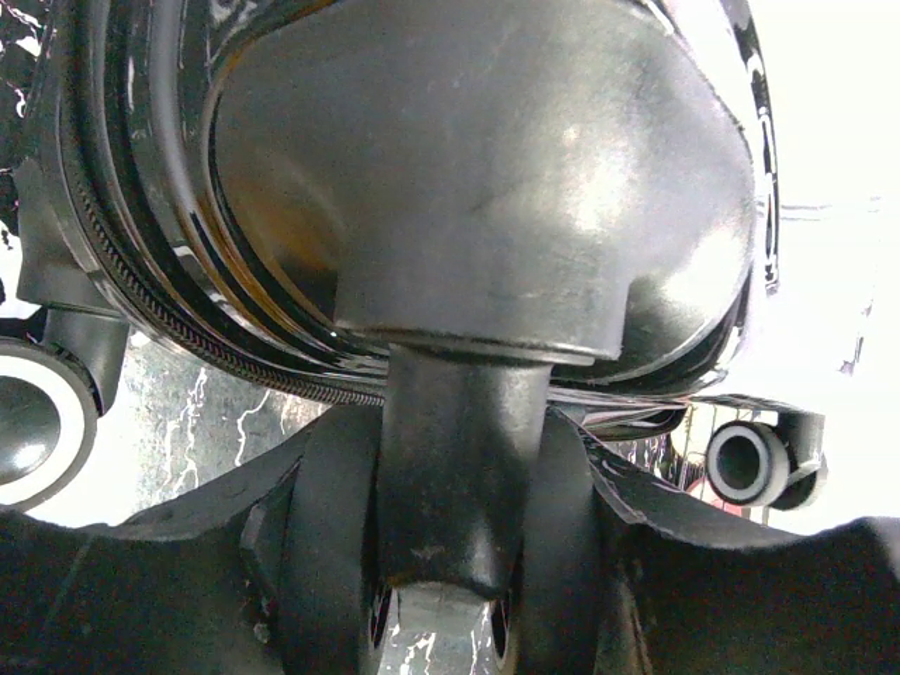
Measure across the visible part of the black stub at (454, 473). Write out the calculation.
Physical size ≈ 3.8 cm
Endpoints: (439, 581), (471, 362)
Size in the image = sqrt((471 - 439)^2 + (581 - 362)^2) = 221 px
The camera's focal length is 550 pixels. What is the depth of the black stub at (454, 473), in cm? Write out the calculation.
Distance = focal length * physical size / size in the image = 550 * 3.8 / 221 = 9.5 cm
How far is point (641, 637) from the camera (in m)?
0.063
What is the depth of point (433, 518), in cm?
9.3
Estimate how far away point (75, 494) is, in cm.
22.0
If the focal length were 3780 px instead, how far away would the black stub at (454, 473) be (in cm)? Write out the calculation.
Distance = focal length * physical size / size in the image = 3780 * 3.8 / 221 = 65.0 cm
